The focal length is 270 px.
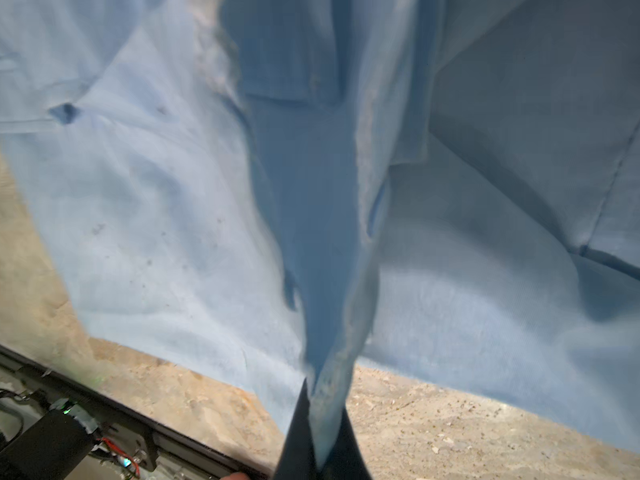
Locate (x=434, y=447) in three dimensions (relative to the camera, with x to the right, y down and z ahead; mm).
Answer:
(72, 123, 172)

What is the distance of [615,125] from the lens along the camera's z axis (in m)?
0.083

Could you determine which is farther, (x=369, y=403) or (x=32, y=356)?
(x=32, y=356)

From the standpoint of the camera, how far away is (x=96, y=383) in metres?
0.298

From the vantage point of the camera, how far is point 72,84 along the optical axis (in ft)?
0.372

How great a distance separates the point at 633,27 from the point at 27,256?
39.3 cm

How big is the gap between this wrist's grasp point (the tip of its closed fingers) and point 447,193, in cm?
8.2

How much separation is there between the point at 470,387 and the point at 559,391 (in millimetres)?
34

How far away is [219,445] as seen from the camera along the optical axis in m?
0.261

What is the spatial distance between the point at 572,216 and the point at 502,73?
53 mm

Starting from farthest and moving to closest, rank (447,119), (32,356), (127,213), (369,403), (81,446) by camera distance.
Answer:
1. (32,356)
2. (81,446)
3. (369,403)
4. (127,213)
5. (447,119)

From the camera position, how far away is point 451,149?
3.84 inches

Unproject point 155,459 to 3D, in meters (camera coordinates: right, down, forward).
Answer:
(-0.184, 0.229, 0.303)

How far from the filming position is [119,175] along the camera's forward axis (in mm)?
128

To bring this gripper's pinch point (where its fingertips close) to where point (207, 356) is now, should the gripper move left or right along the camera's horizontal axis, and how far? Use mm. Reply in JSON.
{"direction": "left", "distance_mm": 75}

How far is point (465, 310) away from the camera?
0.377 feet

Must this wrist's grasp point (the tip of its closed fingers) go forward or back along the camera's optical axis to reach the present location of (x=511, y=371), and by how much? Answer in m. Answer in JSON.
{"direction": "forward", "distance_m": 0.024}

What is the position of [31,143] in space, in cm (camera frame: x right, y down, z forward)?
(-15.7, -5.0, 14.5)

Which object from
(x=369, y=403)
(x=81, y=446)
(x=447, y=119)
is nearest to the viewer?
(x=447, y=119)

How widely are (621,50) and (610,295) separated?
0.073 m

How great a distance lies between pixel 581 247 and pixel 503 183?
35mm

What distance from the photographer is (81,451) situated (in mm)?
294

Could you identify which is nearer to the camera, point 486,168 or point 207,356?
point 486,168

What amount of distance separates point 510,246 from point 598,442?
0.391 feet

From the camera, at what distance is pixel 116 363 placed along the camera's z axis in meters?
0.266

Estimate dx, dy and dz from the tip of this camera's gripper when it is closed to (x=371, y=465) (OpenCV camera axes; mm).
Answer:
(39, 104, 103)

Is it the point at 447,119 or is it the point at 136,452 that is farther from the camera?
the point at 136,452
